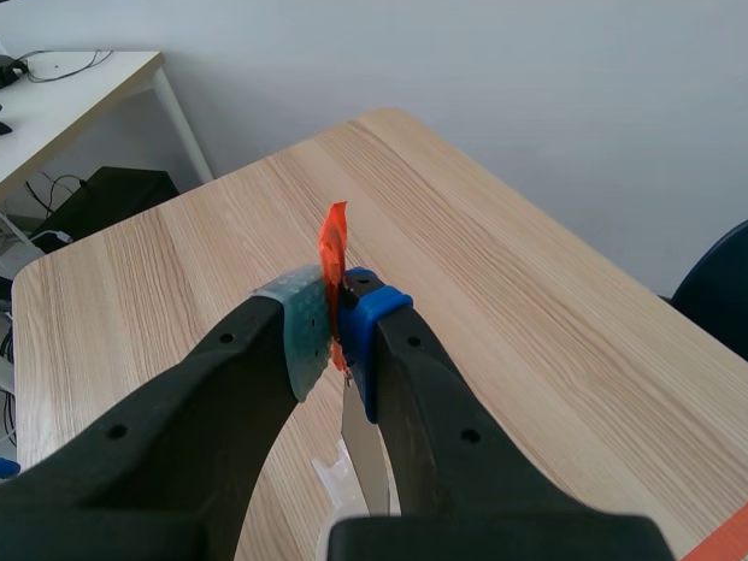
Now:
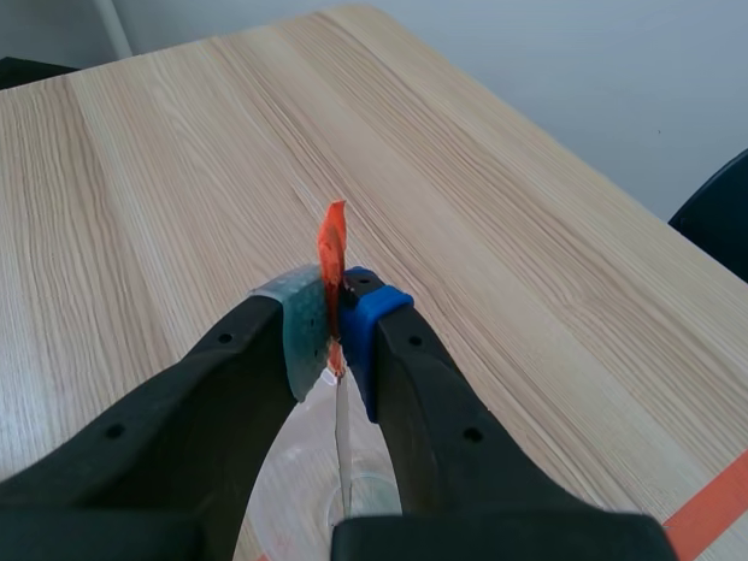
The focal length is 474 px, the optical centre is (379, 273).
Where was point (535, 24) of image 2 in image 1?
[549, 98]
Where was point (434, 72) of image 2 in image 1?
[454, 170]
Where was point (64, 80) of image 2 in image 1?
[157, 211]
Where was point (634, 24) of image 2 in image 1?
[641, 90]
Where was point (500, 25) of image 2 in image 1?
[517, 102]
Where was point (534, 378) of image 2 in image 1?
[543, 455]
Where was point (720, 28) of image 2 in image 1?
[725, 86]
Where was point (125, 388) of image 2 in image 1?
hidden
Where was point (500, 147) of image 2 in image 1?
[513, 239]
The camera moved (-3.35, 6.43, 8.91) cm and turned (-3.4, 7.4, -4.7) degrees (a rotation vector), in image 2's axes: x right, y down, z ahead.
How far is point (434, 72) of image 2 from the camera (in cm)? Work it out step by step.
Same point in image 1: (454, 170)
Lens distortion: small
With the camera's turn undone = (454, 170) rotated by (3.4, -7.4, 4.7) degrees = (402, 146)
Disparity in y = 146 - 72 = 74 px
Pixels from centre = 146 - 273 = -127 px
Depth = (focal length · move down - pixels from centre · move ahead) / disparity = (474 · 6.43 - (-127) · 8.91) / 74 = (3047.82 - (-1131.57)) / 74 = 4179.39 / 74 = 56.5 cm
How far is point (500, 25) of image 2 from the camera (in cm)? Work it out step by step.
Same point in image 1: (517, 102)
Lens distortion: small
With the camera's turn undone = (517, 102) rotated by (3.4, -7.4, 4.7) degrees = (469, 85)
Disparity in y = 85 - 25 = 60 px
Pixels from centre = 85 - 273 = -188 px
Depth = (focal length · move down - pixels from centre · move ahead) / disparity = (474 · 6.43 - (-188) · 8.91) / 60 = (3047.82 - (-1675.08)) / 60 = 4722.9 / 60 = 78.7 cm
